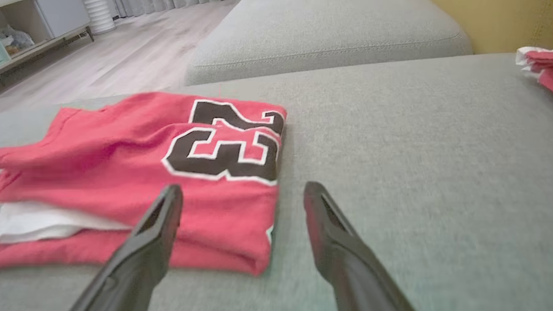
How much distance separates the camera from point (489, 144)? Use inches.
The depth is 8.6 in.
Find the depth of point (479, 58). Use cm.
I'd estimate 36.2 cm.
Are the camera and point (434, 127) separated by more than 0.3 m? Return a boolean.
false
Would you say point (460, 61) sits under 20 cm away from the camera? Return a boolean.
false
